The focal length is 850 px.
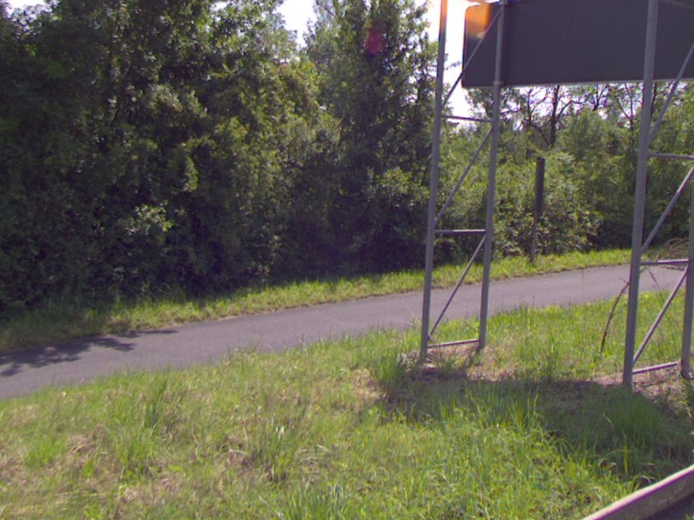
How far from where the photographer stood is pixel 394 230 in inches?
572

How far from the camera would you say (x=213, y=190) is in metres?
12.6

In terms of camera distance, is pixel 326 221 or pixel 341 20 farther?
pixel 341 20

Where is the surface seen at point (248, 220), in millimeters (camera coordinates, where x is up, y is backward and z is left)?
(592, -12922, 1505)

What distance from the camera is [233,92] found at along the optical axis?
42.5ft

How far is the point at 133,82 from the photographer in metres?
13.8

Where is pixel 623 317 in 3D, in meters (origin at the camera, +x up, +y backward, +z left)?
(-0.54, -8.56, -2.75)

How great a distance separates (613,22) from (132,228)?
7.18m

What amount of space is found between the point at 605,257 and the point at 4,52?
10.6m

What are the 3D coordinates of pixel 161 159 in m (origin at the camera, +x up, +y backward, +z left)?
(1.43, -12.44, 2.75)

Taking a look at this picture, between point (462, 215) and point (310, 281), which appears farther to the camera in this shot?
point (462, 215)

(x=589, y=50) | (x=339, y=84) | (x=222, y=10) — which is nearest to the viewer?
(x=589, y=50)

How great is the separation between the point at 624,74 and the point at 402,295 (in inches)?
245

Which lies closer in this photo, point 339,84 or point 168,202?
point 168,202

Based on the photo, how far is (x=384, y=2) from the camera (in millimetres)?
15061

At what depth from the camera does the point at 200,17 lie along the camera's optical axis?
1326cm

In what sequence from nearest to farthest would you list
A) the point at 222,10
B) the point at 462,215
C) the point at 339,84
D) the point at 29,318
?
the point at 29,318 → the point at 222,10 → the point at 339,84 → the point at 462,215

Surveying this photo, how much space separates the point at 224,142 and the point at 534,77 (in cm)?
617

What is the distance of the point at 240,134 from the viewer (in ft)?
40.6

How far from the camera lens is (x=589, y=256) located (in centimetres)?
1555

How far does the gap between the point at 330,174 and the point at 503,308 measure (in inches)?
189

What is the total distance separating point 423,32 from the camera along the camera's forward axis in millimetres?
15953

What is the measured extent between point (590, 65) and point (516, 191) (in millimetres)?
10480
